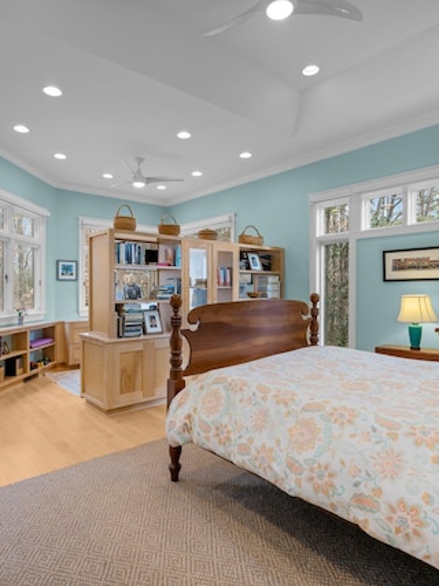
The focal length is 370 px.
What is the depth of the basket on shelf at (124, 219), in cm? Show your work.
Edges: (124, 204), (124, 230)
True size ≈ 28.9 cm
Size in the image = 230 - 204 = 26 px
Distance from the camera = focal length * true size / size in the image = 370 * 28.9 / 26 = 411.3 cm
